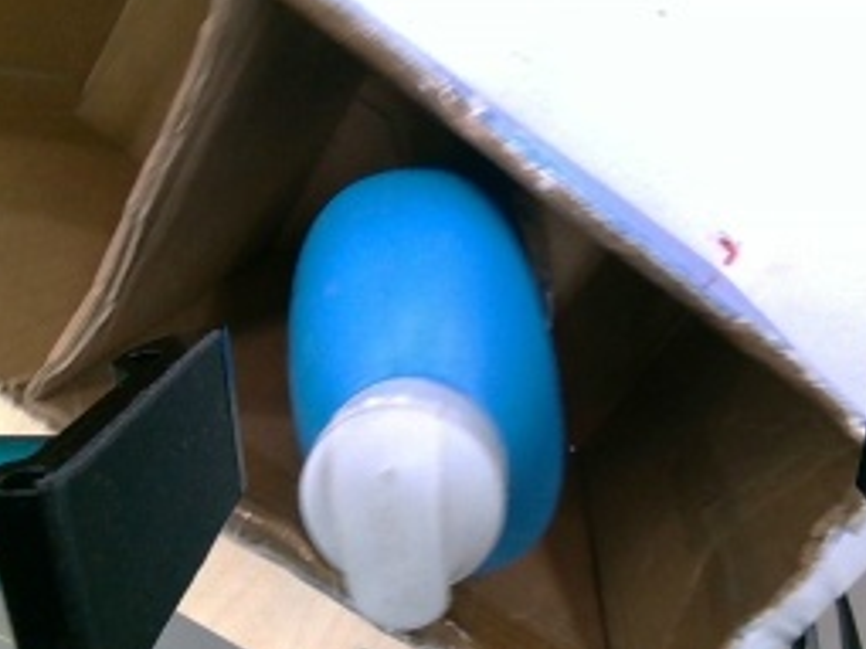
What depth would a depth sensor at the camera report for the bottle? Reply in plain English.
=> Measured from the camera, the bottle is 13.2 centimeters away.
Figure out the length of the bottle. Reply in plain English.
=> At its longest, the bottle measures roughly 8.4 centimeters.
What's the bottle's width? Reply in plain English.
=> Side to side, the width of the bottle is about 5.2 centimeters.
